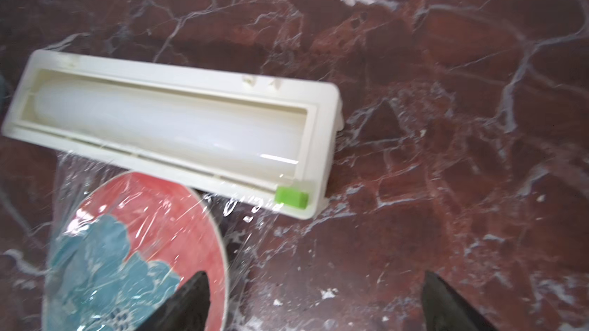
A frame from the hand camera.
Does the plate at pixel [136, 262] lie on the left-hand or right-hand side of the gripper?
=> left
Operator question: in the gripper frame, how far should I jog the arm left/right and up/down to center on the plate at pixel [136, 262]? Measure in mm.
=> 193 mm to the left; 132 mm down
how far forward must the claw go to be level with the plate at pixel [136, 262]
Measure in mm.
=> about 113 mm
